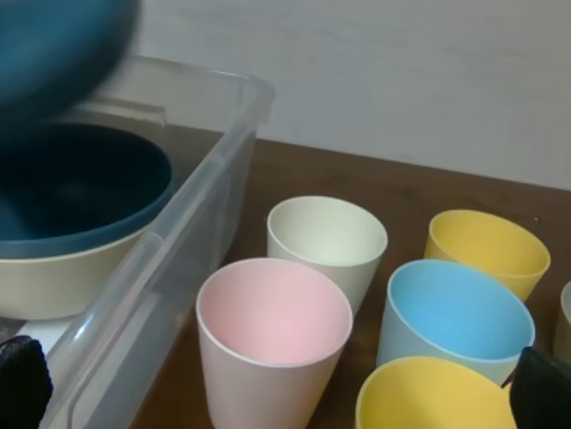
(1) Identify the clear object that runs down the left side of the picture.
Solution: It is a transparent plastic storage bin.
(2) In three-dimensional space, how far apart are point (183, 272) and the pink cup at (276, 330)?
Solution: 65 millimeters.
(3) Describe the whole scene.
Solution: Several pastel cups in pink, white, blue and yellow stand on a dark brown surface. To their left is a clear plastic bin with a dark blue bowl and a cream bowl inside, and a blurry blue object is close to the camera above it. A pale wall fills the background.
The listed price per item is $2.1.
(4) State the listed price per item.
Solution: $2.1
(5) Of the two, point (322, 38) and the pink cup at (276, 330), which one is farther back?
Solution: Point (322, 38).
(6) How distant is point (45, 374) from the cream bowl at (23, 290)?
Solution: 201 millimeters.
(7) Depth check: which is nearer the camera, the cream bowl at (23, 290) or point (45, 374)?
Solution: Point (45, 374).
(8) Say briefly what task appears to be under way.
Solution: Sorting or putting away tableware
